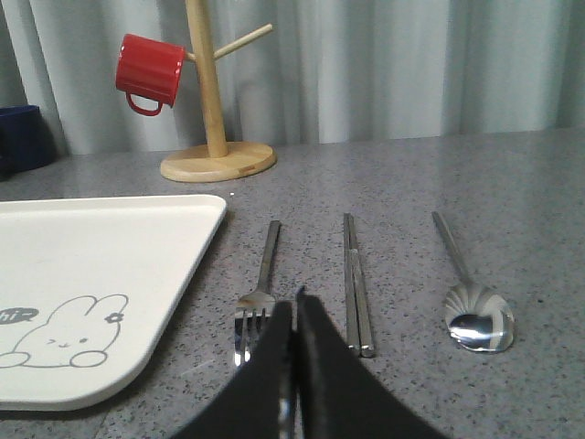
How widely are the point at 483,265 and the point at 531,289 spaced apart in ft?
0.121

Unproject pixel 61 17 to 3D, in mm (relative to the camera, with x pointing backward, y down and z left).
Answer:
(-626, -263, 314)

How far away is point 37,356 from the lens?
0.850 feet

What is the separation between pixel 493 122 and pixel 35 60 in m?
0.660

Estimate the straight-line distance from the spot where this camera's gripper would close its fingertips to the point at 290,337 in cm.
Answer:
2.6

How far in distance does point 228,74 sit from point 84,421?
19.98 inches

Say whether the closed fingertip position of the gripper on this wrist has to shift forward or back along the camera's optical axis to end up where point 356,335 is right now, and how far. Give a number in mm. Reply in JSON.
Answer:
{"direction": "forward", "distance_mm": 140}

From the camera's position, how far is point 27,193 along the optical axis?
20.76 inches

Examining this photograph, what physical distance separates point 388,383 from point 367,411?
17.2cm

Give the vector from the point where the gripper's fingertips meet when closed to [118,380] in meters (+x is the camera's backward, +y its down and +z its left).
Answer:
(-0.103, 0.051, 0.086)

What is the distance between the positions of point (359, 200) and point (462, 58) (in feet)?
0.979

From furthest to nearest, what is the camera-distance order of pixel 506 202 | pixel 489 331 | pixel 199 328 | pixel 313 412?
pixel 506 202, pixel 199 328, pixel 489 331, pixel 313 412

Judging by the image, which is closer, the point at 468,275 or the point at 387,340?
the point at 387,340

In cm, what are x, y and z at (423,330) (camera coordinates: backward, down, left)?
(-26.1, 7.0, -7.7)

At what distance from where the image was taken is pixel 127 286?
1.057 ft

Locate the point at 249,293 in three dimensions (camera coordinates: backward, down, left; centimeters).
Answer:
(-30.7, 5.7, 2.7)

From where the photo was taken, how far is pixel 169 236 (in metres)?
0.394

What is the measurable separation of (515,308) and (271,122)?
0.453 m

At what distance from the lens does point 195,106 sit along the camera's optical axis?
66.6cm

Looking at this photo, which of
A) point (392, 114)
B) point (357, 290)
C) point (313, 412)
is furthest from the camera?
point (392, 114)

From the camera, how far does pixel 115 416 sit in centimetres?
21.8

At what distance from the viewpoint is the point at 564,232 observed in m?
0.357

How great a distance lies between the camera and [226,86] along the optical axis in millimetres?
641

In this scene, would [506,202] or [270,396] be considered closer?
[270,396]

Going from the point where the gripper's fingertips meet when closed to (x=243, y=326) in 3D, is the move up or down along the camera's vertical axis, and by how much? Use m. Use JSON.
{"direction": "down", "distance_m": 0.033}

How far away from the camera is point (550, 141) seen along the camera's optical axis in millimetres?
587

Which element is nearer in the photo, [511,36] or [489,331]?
[489,331]
